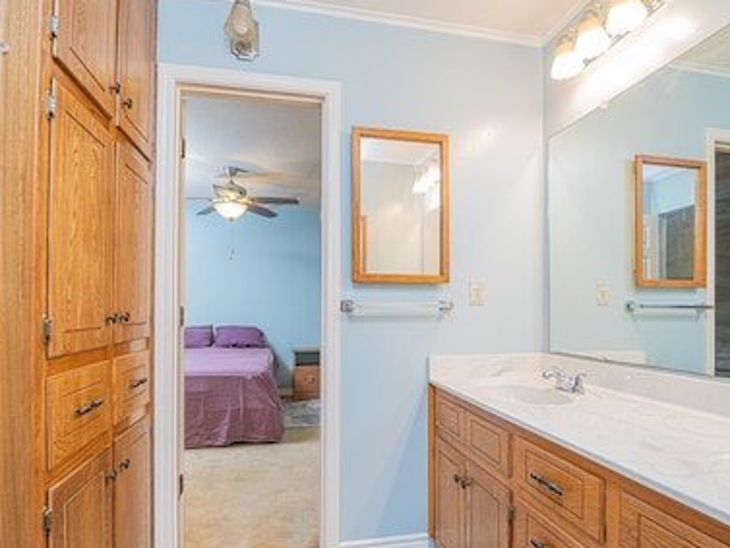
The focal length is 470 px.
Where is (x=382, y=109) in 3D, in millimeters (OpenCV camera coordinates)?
(85, -723, 2145)

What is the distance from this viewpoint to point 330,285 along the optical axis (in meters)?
2.04

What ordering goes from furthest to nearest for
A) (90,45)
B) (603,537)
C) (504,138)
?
1. (504,138)
2. (90,45)
3. (603,537)

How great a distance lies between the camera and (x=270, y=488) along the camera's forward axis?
2.80 metres

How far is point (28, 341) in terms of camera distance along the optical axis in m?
1.07

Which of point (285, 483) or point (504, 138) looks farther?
point (285, 483)

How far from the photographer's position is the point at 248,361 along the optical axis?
4.41 meters

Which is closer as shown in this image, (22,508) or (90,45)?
(22,508)

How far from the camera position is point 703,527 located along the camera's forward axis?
0.80m

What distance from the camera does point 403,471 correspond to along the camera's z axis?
206cm

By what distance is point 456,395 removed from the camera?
1811 mm

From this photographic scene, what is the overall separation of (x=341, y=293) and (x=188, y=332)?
161 inches

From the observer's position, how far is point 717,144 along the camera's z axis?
1.42m

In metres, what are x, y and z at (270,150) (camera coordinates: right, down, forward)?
(-0.76, -0.98, 3.91)

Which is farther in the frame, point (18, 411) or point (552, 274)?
point (552, 274)

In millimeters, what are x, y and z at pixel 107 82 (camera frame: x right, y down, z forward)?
(-774, -572, 1490)

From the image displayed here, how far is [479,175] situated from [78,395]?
70.4 inches

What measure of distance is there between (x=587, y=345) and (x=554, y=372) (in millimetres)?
177

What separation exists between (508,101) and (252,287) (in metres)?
4.41

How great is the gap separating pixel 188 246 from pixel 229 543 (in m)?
4.28

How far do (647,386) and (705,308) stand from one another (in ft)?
1.05

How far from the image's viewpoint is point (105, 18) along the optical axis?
1.47m

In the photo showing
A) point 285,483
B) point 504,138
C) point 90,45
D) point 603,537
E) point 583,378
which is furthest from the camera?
point 285,483
